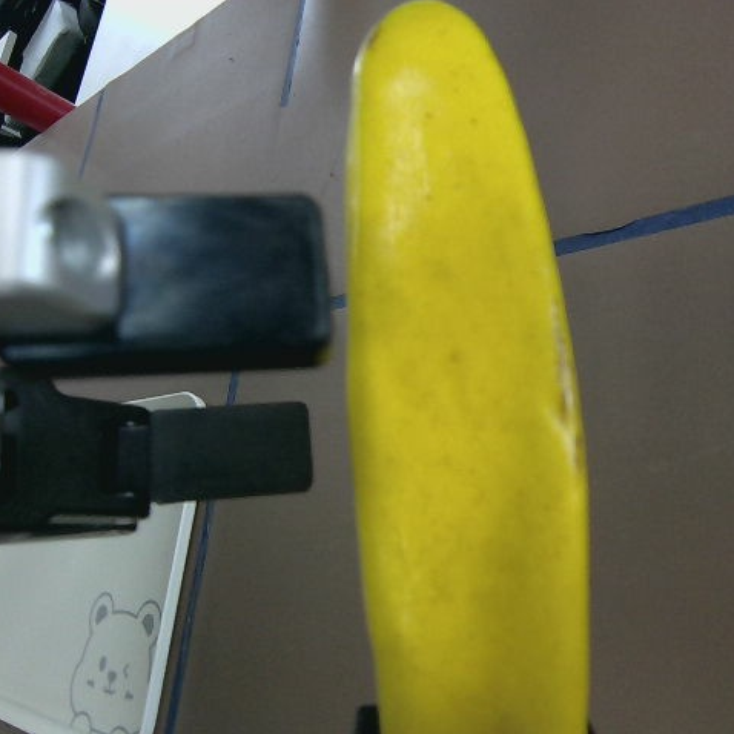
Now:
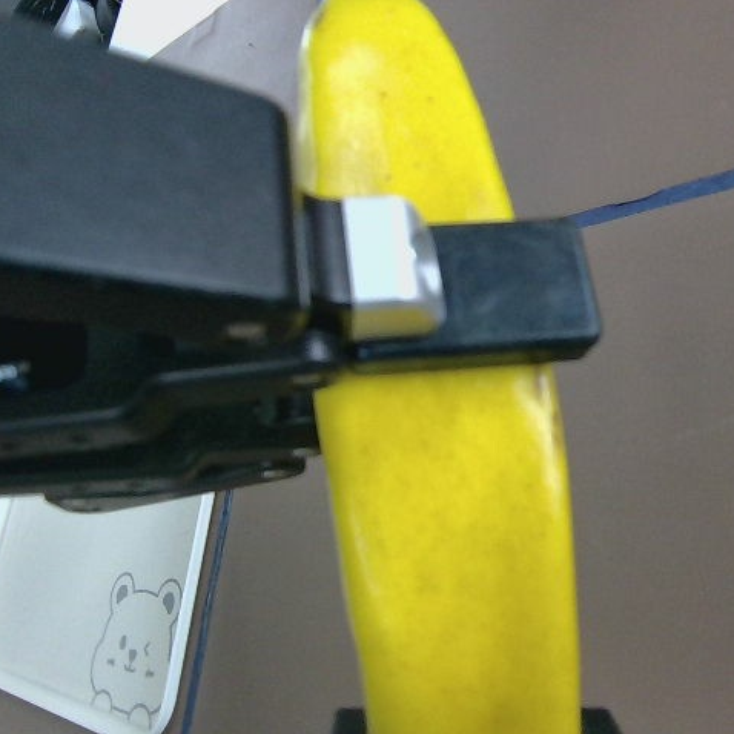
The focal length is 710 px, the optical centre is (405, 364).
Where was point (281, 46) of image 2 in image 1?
[261, 62]
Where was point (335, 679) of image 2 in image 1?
[314, 705]
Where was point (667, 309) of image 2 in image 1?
[640, 340]
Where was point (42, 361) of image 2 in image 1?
moved
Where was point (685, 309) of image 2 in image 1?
[658, 341]
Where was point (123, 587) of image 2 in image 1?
[102, 607]
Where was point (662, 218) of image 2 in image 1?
[636, 249]
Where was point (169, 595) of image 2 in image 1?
[149, 616]
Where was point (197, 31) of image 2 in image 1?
[177, 43]
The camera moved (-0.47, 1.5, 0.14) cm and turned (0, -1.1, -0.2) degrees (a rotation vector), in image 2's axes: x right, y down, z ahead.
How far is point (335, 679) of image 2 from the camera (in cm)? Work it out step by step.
Same point in image 1: (314, 705)
Lens distortion: small
Corrected for the turn = (314, 705) rotated by (0, 1.1, 0.2) degrees = (327, 704)
Parallax in y = 704 - 679 = 25 px
Pixels from centre = 704 - 364 = 340 px
Depth = (focal length * move down - pixels from centre * move ahead) / parallax = (710 * 1.5 - 340 * 0.14) / 25 = (1065 - 47.6) / 25 = 1017.4 / 25 = 40.7 cm
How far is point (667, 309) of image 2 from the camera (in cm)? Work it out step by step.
Same point in image 1: (640, 340)
Lens distortion: small
Corrected for the turn = (640, 340) rotated by (0, 1.1, 0.2) degrees = (655, 341)
Parallax in y = 341 - 309 = 32 px
Pixels from centre = 341 - 364 = -23 px
Depth = (focal length * move down - pixels from centre * move ahead) / parallax = (710 * 1.5 - (-23) * 0.14) / 32 = (1065 - (-3.22)) / 32 = 1068.22 / 32 = 33.4 cm
